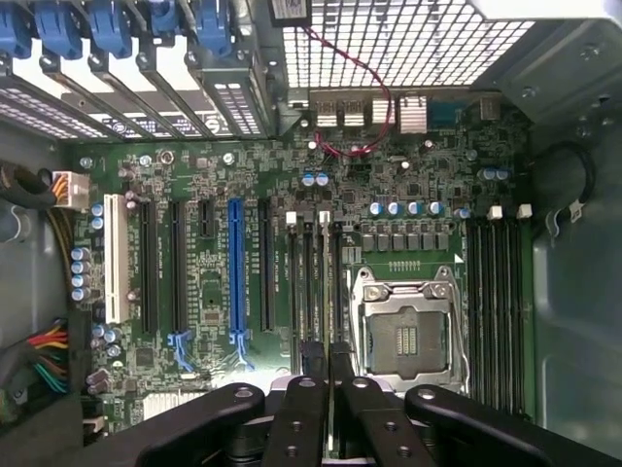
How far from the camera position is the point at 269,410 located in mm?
101

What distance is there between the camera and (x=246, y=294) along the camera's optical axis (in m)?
0.27

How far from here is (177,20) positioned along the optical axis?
15.2 cm

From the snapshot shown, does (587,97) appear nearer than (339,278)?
Yes

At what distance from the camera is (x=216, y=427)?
0.09 metres

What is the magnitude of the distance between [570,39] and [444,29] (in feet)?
0.17

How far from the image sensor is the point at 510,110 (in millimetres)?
271

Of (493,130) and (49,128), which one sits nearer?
(49,128)

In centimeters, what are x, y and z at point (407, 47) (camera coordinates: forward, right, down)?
(18.5, 4.7, -9.3)

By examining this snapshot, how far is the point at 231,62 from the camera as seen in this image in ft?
0.53

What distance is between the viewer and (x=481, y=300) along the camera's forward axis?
26.8cm

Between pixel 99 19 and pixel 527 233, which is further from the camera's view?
pixel 527 233

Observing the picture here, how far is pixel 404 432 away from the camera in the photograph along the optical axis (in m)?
0.08

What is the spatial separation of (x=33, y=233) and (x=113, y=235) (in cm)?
4.6

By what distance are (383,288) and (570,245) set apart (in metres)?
0.12

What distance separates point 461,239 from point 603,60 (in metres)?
0.14

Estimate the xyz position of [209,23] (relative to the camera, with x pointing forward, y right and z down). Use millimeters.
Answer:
(145, -39, -82)
